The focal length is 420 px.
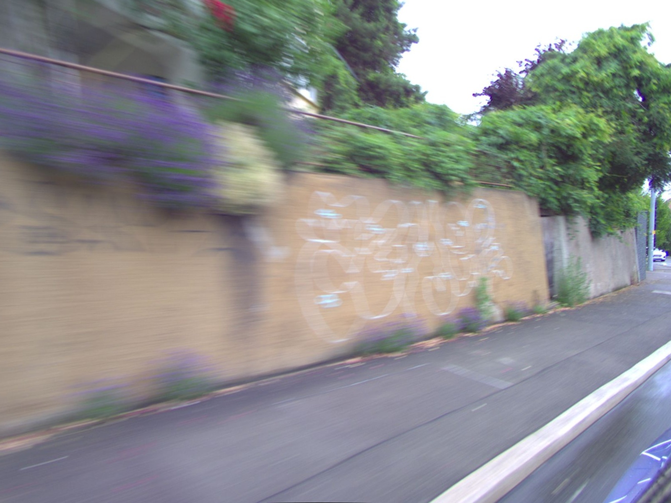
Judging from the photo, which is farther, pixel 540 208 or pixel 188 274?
pixel 540 208

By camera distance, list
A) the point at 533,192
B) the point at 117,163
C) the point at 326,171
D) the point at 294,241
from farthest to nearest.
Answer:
the point at 533,192 > the point at 326,171 > the point at 294,241 > the point at 117,163

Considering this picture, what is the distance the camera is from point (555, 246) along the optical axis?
1008 centimetres

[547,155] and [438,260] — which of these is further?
[547,155]

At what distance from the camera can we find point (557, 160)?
32.2ft

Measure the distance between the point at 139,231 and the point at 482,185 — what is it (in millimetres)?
5989

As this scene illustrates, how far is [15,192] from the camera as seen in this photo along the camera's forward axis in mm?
2870

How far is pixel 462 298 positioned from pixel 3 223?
5.95 metres

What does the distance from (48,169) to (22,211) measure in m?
0.34

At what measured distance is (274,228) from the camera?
173 inches

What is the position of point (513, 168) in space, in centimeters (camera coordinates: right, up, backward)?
(375, 168, -889)

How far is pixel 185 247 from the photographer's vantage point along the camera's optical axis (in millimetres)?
3736

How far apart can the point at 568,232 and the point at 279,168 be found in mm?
8513

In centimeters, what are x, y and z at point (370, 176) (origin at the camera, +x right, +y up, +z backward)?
(45, 95, -549)

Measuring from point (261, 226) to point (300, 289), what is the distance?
2.69ft

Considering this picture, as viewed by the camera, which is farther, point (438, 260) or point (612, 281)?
point (612, 281)

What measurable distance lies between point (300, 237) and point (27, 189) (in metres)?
2.53

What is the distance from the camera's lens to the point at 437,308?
6.30 metres

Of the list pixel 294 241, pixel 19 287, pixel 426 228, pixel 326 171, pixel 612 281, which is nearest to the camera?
pixel 19 287

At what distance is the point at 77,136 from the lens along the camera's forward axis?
297cm

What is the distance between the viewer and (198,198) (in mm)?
3514

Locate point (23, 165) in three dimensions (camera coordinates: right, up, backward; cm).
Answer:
(-224, 60, -291)

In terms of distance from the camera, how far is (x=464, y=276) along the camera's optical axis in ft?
22.6
